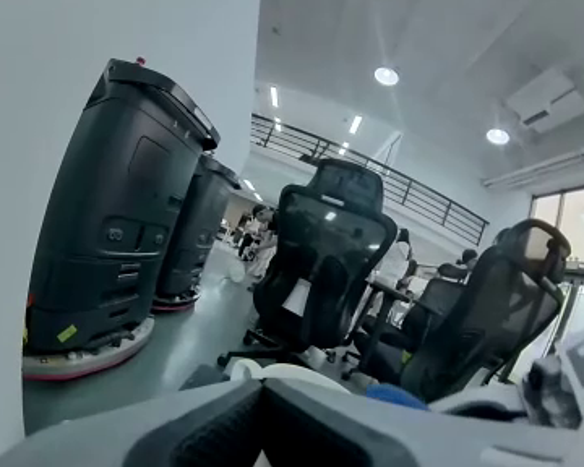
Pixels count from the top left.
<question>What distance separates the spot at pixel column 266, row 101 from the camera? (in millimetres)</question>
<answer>5791 mm</answer>
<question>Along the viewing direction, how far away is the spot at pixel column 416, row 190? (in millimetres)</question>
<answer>5772 mm</answer>
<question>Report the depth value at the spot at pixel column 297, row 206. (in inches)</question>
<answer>41.3 in</answer>
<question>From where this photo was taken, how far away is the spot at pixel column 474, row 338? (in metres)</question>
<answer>0.699 m</answer>
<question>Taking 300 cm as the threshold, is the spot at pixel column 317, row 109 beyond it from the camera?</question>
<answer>Yes</answer>
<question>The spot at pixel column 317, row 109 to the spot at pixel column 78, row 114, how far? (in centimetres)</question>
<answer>613.0 cm</answer>
